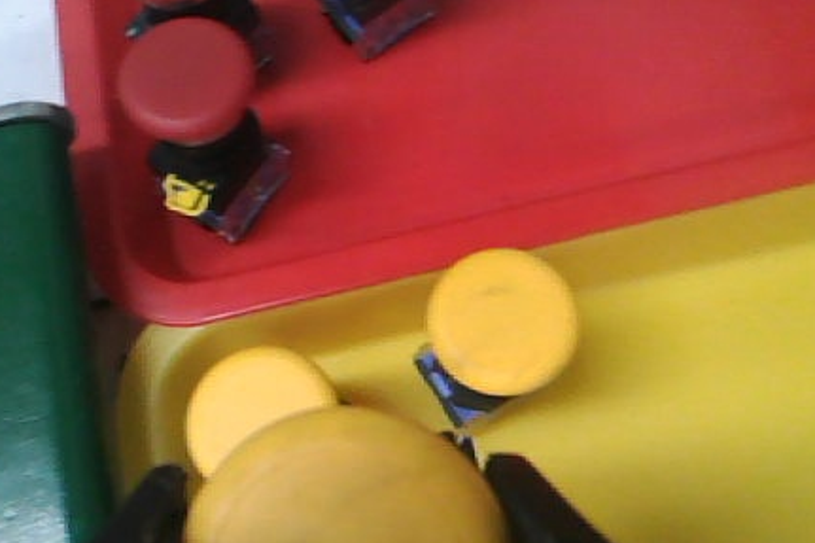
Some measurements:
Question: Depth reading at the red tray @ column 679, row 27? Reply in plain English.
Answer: The distance from the camera to the red tray @ column 679, row 27 is 337 mm.

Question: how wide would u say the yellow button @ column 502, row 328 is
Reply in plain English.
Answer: The yellow button @ column 502, row 328 is approximately 36 mm in width.

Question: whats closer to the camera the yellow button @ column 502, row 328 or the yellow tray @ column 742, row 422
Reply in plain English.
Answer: Of the yellow button @ column 502, row 328 and the yellow tray @ column 742, row 422, the lower depth value goes to the yellow button.

